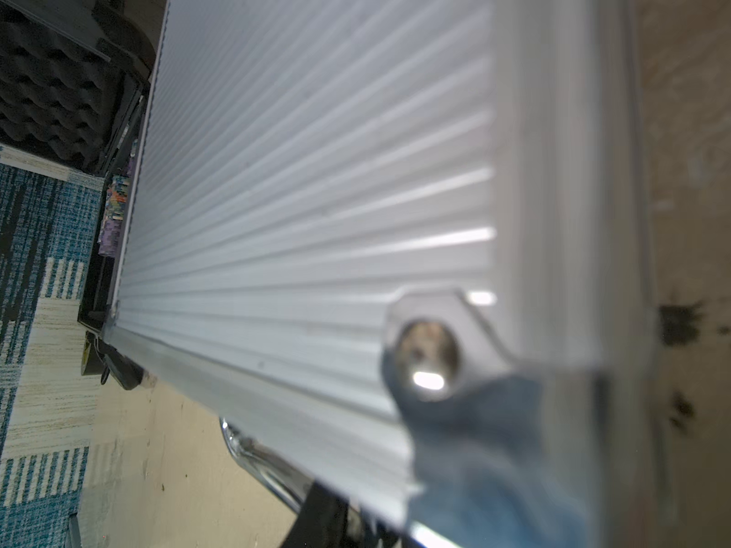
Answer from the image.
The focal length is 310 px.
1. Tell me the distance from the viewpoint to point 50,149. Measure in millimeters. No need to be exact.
462
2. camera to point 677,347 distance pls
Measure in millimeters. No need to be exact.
61
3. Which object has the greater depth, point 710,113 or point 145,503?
point 145,503
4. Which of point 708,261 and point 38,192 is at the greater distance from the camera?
point 38,192
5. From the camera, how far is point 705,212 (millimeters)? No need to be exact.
60
